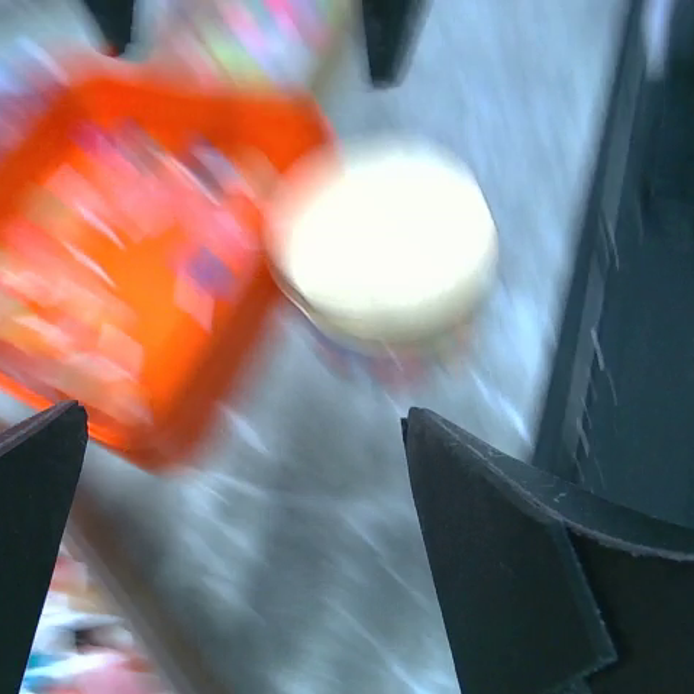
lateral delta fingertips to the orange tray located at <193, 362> left 2.8 centimetres
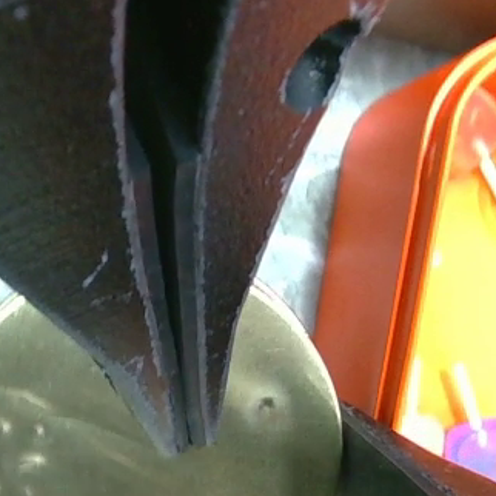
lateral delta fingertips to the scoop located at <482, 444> right 10.6 centimetres
